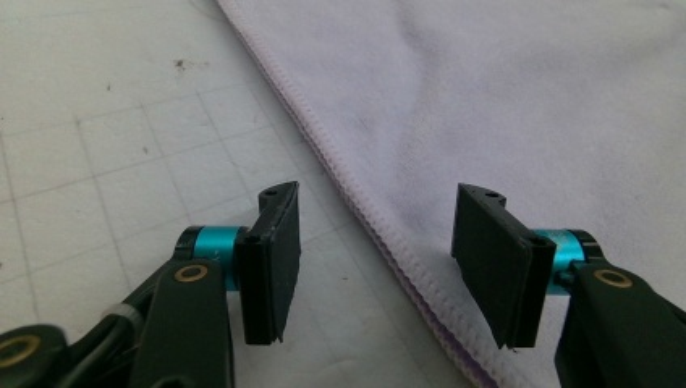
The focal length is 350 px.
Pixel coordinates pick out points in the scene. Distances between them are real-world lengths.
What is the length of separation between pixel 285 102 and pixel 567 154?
128 millimetres

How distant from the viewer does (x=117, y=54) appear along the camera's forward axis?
0.135m

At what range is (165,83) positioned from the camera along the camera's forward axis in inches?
5.22

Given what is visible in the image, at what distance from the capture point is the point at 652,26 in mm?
239

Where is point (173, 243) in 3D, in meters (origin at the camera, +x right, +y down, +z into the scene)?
(-0.049, 0.014, 0.101)

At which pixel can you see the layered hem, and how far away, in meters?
(381,238), 0.114 meters

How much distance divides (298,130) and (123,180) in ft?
0.201

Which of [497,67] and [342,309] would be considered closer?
[342,309]

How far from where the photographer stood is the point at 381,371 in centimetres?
9.6

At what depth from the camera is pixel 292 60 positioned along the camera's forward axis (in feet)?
0.505

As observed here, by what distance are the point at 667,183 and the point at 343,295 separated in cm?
16.6

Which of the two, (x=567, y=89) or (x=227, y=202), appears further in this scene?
(x=567, y=89)

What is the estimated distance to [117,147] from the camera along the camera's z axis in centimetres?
11.3

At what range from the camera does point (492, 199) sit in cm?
8.9

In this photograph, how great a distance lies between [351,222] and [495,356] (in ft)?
0.187

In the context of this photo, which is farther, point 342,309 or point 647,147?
point 647,147

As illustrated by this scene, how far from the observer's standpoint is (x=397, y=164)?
0.400ft

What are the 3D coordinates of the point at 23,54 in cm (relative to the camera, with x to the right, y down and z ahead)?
(-11.4, -5.0, 12.5)
